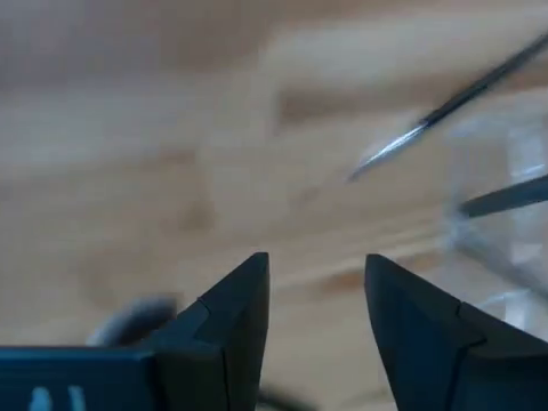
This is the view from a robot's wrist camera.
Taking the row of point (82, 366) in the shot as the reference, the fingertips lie above it.
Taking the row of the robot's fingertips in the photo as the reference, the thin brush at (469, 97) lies above it.
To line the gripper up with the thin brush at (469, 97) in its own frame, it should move 9 cm to the right and 4 cm up.
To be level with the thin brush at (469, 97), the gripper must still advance 11 cm.
